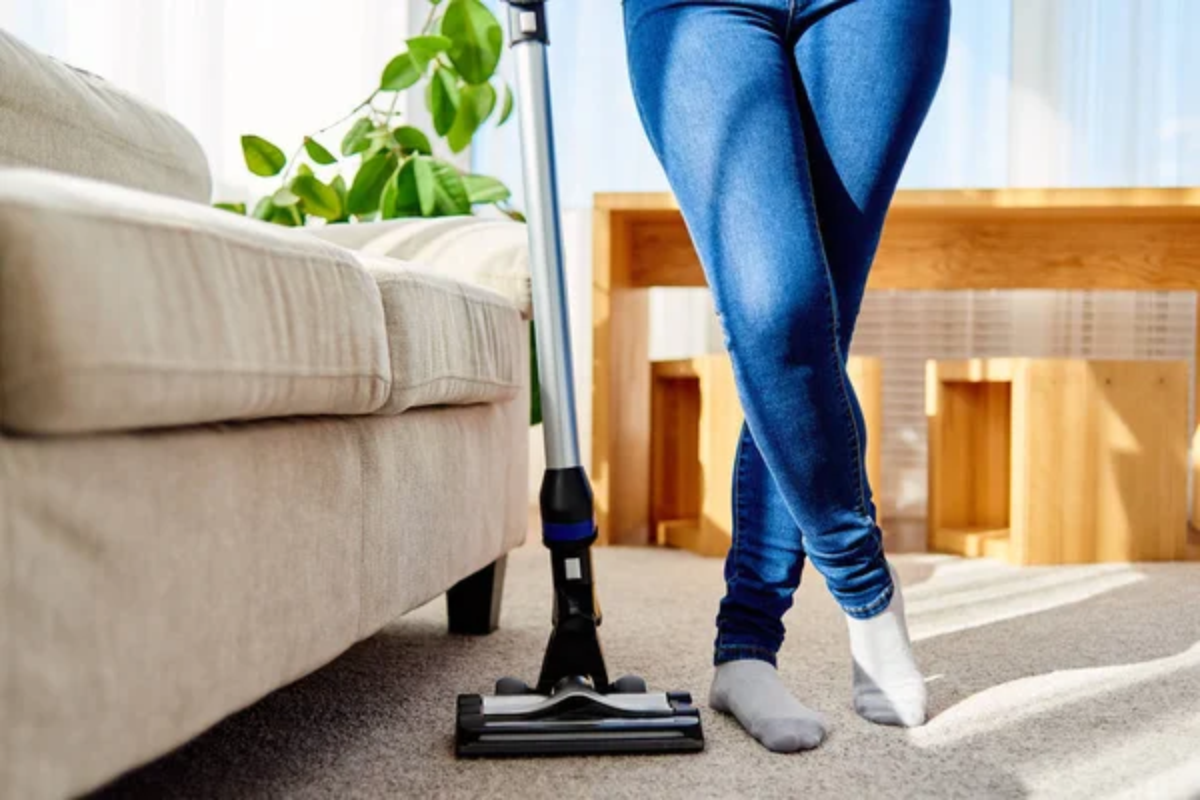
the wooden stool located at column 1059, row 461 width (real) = 0.38 metres
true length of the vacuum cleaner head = 0.26 metres
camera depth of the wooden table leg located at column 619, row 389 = 3.82 metres
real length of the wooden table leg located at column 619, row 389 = 0.68 metres
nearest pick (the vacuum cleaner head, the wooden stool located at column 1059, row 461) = The vacuum cleaner head
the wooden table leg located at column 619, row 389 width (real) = 0.11 metres
